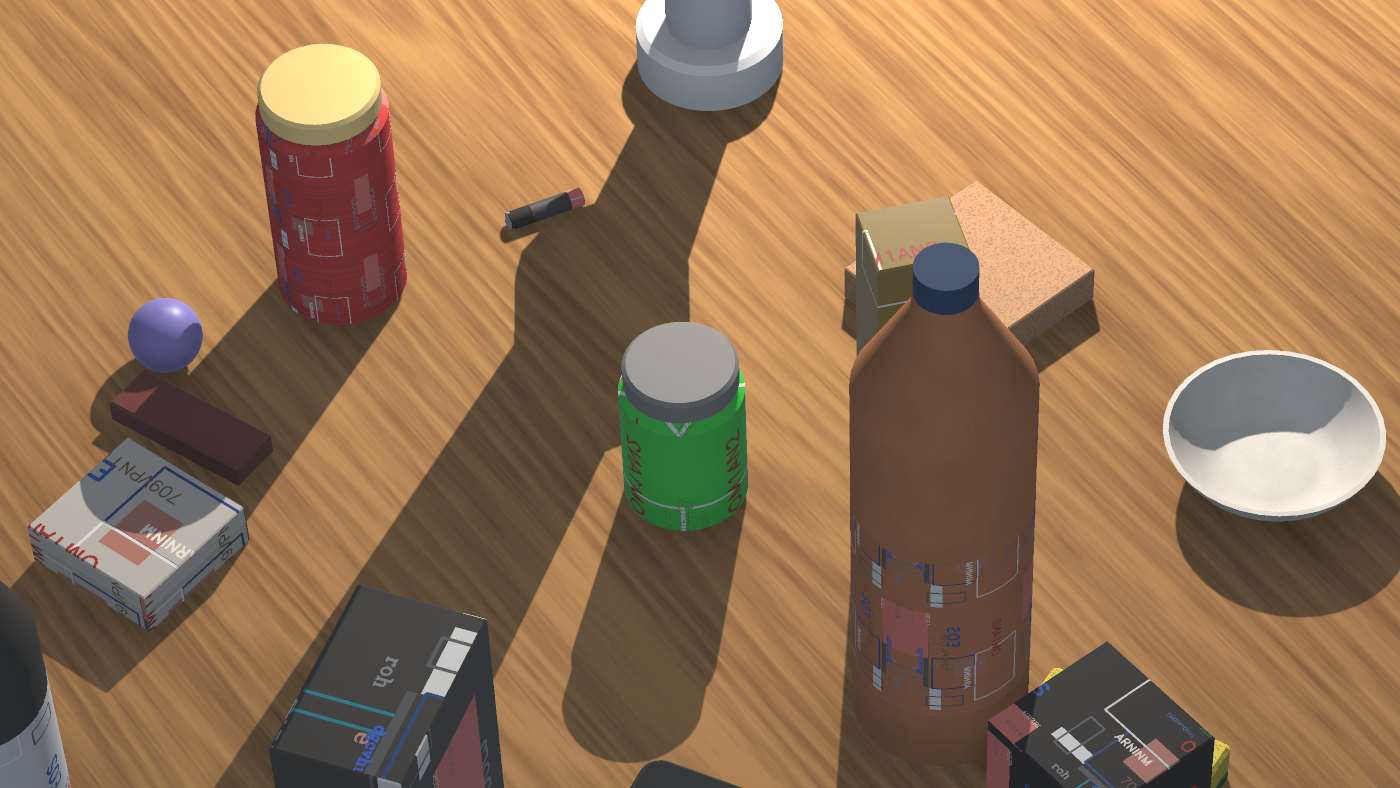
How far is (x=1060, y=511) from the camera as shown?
7.806 ft

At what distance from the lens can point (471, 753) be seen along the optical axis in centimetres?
215.2

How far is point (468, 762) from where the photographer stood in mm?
2151

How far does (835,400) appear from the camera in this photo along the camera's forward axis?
2.435m

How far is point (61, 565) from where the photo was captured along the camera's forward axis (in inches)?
92.93

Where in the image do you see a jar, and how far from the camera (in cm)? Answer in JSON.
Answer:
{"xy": [331, 184], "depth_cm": 239.6}

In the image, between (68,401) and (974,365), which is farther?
(68,401)

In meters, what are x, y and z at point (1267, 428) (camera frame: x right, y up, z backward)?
(0.297, -0.018, -2.408)

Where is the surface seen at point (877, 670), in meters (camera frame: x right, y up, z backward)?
(0.086, -0.134, -2.237)

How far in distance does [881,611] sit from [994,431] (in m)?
0.141

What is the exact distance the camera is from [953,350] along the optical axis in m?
2.081

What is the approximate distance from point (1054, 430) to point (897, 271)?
0.747 feet

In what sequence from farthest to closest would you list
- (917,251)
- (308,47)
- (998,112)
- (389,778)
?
(998,112) > (308,47) > (917,251) > (389,778)

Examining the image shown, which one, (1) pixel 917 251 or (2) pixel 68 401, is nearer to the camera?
(1) pixel 917 251

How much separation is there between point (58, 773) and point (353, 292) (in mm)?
394

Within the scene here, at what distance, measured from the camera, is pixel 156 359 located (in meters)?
2.439

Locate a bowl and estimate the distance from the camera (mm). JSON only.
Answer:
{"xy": [1274, 434], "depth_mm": 2405}

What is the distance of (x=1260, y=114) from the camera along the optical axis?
2.570 meters

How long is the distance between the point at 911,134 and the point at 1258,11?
22.1cm
